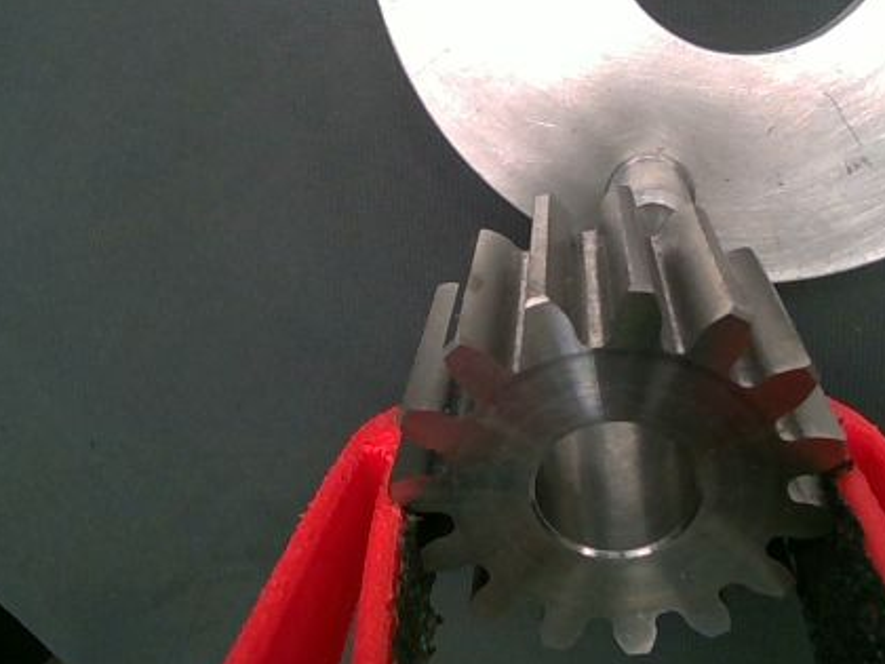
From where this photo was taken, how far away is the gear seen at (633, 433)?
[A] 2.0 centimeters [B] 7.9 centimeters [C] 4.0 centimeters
[B]

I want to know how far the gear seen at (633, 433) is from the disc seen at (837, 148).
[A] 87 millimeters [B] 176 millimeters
[A]

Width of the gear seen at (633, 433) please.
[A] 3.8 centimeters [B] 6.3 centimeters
[A]

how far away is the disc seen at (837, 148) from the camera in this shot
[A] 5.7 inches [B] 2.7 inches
[A]

